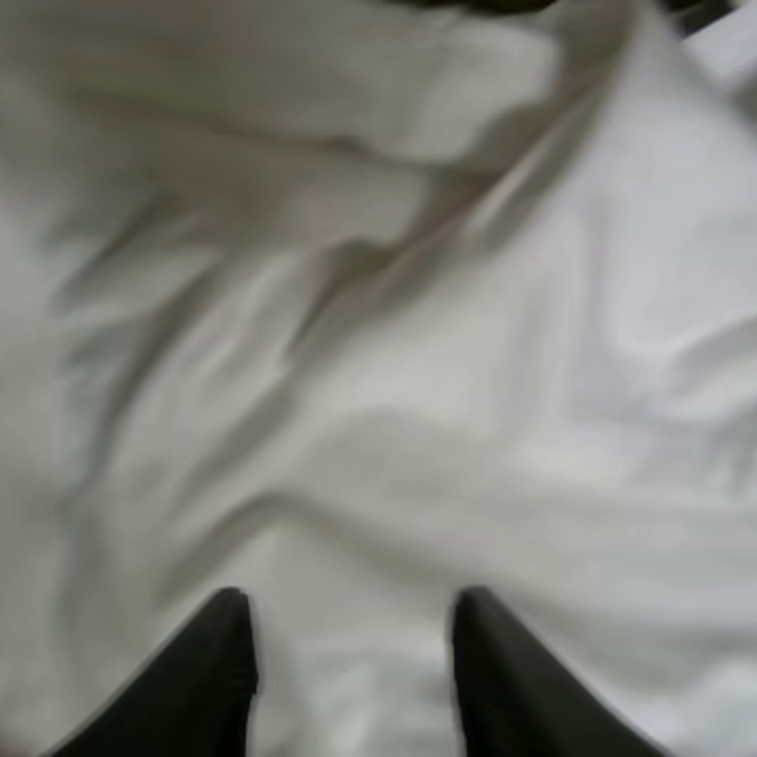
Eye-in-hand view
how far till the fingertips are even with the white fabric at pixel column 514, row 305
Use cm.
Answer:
12.1
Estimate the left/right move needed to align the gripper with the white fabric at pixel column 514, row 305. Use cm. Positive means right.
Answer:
4.7
